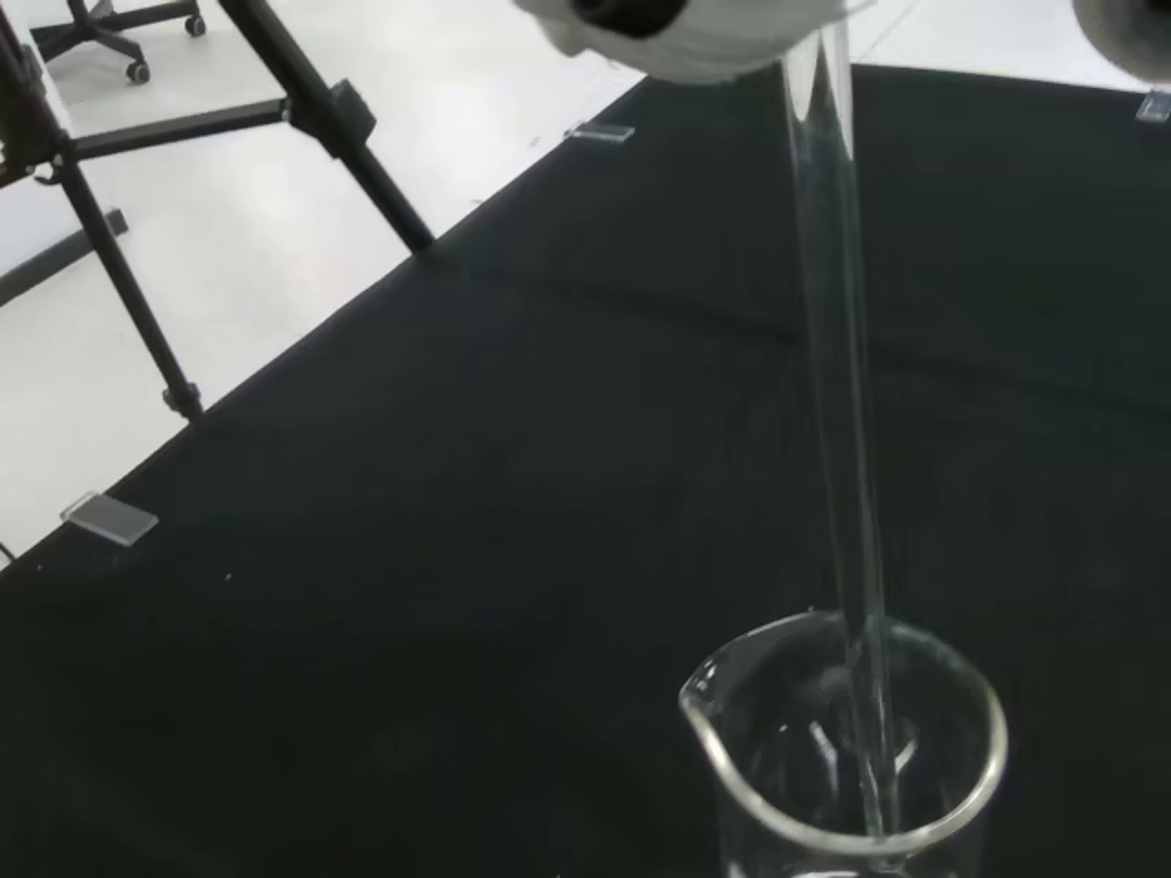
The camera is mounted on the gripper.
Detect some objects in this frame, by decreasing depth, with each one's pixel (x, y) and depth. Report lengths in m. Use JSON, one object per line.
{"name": "clear tape piece", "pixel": [602, 132], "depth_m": 0.763}
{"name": "black tripod", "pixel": [339, 117], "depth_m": 0.625}
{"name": "clear tape piece", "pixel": [121, 524], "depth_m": 0.496}
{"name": "clear glass beaker", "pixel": [769, 710], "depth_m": 0.290}

